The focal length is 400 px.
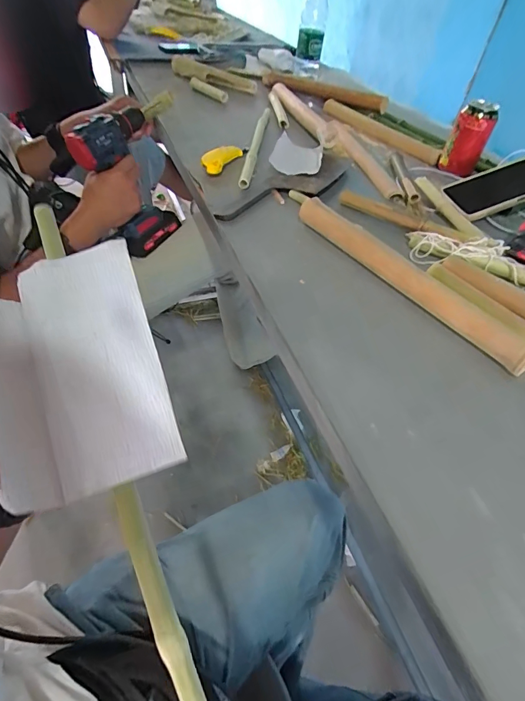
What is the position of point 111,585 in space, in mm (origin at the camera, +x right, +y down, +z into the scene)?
(-167, 260, 441)

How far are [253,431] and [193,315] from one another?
21.43 inches

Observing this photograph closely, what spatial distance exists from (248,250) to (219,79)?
611 mm

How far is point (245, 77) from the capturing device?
0.945 meters

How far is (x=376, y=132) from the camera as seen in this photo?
2.711 feet

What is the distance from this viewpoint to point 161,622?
0.223m

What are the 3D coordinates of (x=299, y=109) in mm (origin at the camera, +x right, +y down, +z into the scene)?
(77, -499, 826)

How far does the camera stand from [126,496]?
238 millimetres

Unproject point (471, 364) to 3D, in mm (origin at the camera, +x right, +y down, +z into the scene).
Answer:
(208, 14, 397)

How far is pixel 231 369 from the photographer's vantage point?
4.431 ft

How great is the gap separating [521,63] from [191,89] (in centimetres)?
108.0

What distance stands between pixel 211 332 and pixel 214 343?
66mm

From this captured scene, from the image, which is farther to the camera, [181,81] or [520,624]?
[181,81]

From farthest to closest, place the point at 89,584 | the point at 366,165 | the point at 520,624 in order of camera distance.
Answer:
1. the point at 366,165
2. the point at 89,584
3. the point at 520,624

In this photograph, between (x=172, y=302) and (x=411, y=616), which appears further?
(x=411, y=616)

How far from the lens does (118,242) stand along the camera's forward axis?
28.6cm

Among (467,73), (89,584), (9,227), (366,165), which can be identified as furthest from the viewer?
(467,73)

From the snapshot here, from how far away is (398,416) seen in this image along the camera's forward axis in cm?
35.0

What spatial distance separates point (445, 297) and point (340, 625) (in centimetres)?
83.9

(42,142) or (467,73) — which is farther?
(467,73)

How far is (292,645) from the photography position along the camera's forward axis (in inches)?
24.27

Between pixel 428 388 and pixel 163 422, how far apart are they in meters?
0.243

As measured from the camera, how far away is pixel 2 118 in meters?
0.803
